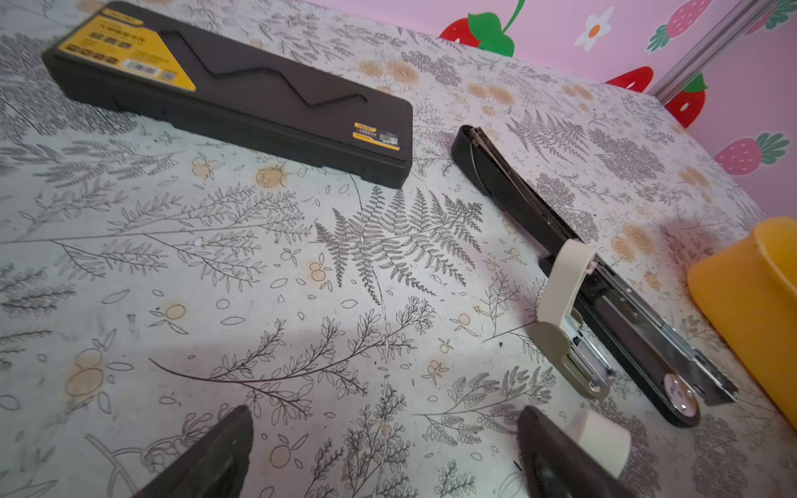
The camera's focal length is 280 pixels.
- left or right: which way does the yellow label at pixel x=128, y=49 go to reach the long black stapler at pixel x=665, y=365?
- Right.
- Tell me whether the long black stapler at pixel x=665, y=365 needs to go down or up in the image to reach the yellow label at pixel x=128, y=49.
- Up.
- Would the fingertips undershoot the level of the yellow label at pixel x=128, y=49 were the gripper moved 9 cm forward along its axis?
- Yep.
